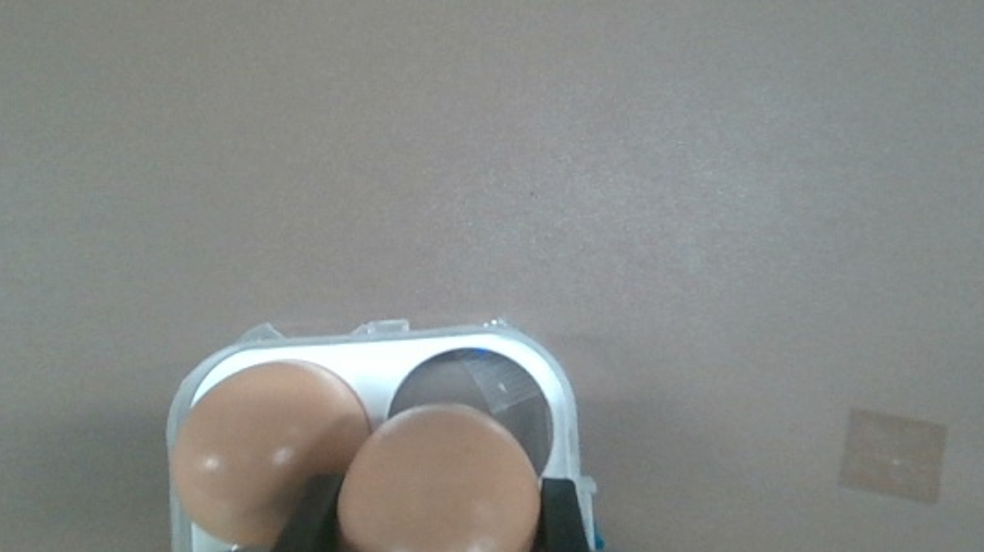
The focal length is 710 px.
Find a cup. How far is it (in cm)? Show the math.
Position in the image: (262, 446)
Endpoints: (191, 515), (332, 375)
Size in the image = sqrt((332 - 191)^2 + (515 - 375)^2) = 199 px
Physical size: about 4.4 cm
Depth = focal length * physical size / size in the image = 710 * 4.4 / 199 = 15.7 cm
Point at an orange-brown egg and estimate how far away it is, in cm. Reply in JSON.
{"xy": [440, 525], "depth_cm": 13.7}
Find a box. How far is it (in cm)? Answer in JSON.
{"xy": [269, 352], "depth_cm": 18.3}
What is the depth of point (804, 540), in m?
0.21
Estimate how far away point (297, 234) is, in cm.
21.7
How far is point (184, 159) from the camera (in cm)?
21.9
